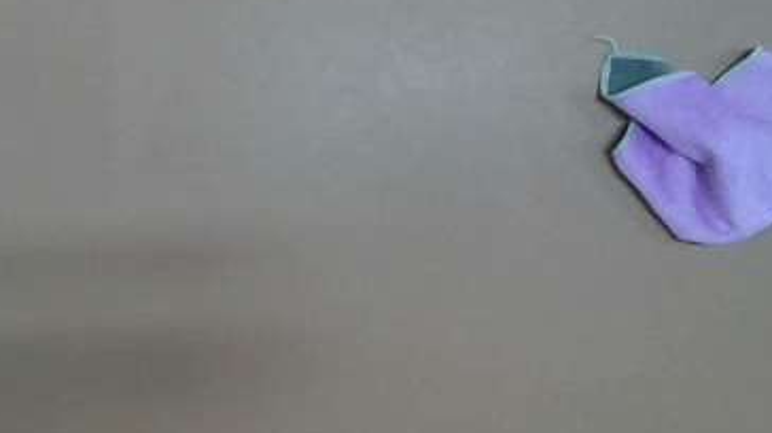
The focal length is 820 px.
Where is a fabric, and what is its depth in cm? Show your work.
Position in the image: (724, 153)
Edge pixels: (726, 243), (729, 71)
Apparent size = √((729 - 726)² + (243 - 71)²) = 172 px
True size ≈ 12.9 cm
Depth = focal length · true size / apparent size = 820 · 12.9 / 172 = 61.5 cm
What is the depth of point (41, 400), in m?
0.623
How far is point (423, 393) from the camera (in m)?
0.625
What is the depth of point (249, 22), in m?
0.606
